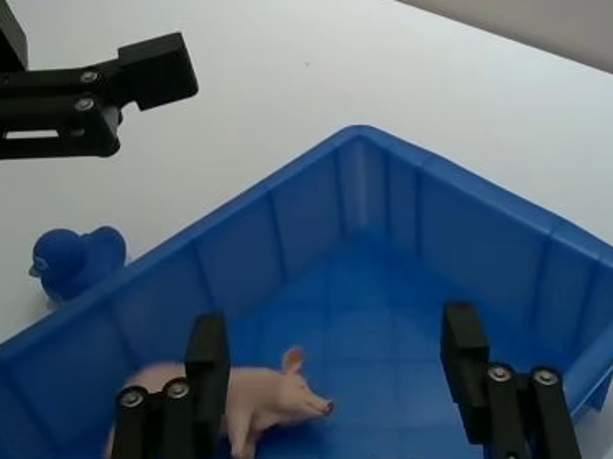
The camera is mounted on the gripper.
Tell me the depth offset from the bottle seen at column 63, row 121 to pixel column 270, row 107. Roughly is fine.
I can't answer that: there isn't a bottle in the photo.
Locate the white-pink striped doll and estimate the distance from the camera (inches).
This photo doesn't show any white-pink striped doll.
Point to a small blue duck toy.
column 76, row 257
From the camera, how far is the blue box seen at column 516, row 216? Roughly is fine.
The camera is 12 inches from the blue box seen at column 516, row 216.
